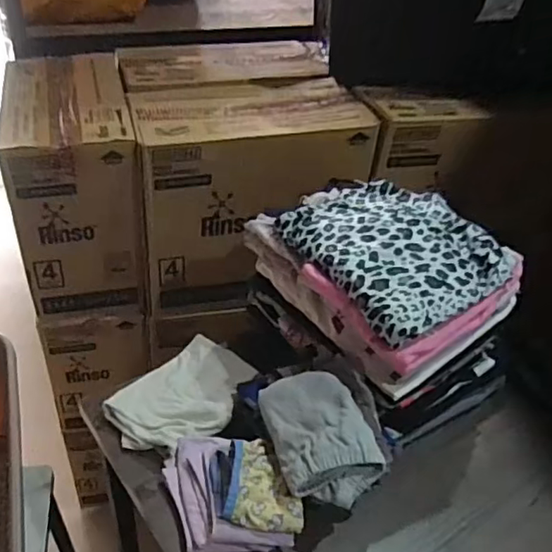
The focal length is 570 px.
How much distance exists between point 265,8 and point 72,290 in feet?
3.09

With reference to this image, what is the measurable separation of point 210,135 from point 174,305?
1.086 feet

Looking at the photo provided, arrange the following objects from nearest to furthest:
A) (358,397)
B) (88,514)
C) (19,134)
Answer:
(358,397) < (19,134) < (88,514)

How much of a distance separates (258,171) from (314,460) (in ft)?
1.73

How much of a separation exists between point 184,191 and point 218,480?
0.50 metres

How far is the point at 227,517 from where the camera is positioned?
0.61 metres

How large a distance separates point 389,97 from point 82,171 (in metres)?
0.56

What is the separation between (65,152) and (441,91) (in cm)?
67.8

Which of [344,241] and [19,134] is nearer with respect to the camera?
[344,241]

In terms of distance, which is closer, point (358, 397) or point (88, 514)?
point (358, 397)

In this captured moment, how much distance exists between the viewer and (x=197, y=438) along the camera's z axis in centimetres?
75.5

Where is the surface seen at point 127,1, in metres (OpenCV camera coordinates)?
(-0.358, -0.628, 1.407)

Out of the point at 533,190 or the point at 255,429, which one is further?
the point at 533,190

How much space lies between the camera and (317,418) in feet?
2.23

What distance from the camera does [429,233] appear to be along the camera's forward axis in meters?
0.76

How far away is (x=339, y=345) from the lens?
2.512ft

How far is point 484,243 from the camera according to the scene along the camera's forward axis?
77.5 cm

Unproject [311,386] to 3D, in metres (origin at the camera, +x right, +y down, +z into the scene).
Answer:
(0.043, 0.143, 0.717)

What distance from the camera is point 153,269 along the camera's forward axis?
3.377 feet

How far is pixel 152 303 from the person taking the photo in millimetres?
1077

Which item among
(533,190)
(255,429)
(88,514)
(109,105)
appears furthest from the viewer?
(88,514)

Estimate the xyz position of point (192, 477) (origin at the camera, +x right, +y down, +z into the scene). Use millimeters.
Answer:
(-107, 261, 695)

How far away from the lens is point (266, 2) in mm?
1620
